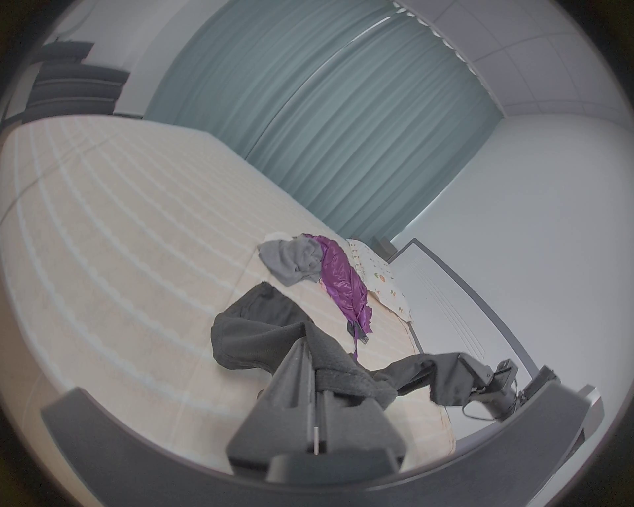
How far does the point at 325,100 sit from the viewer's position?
120.5 centimetres

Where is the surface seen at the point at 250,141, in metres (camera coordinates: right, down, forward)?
(-0.625, -1.062, 1.377)

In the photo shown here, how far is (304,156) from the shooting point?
1.442 metres

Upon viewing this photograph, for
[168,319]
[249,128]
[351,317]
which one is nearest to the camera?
[168,319]

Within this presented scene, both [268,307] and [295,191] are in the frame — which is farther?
[295,191]

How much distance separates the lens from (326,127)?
131.7cm

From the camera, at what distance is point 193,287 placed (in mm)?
276

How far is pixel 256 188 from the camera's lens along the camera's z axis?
890mm

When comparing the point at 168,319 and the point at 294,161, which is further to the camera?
the point at 294,161

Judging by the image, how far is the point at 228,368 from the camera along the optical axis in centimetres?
20.3

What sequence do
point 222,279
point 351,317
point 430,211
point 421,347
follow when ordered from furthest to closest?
point 430,211 > point 421,347 > point 351,317 > point 222,279

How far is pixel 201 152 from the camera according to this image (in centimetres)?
73.6

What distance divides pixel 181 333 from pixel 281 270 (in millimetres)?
289

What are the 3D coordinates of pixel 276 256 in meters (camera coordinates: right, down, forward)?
(-0.116, 0.009, 0.485)

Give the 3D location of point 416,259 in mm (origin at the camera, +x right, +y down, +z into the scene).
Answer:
(804, 51, 1262)

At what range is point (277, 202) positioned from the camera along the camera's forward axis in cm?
96.6

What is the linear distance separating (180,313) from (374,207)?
68.03 inches

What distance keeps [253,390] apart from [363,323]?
45.4cm

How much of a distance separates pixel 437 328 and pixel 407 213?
1.242 m

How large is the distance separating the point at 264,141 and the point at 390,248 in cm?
159.5

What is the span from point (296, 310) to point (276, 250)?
0.192 m

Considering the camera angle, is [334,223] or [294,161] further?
[334,223]

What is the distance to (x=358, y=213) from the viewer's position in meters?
1.680
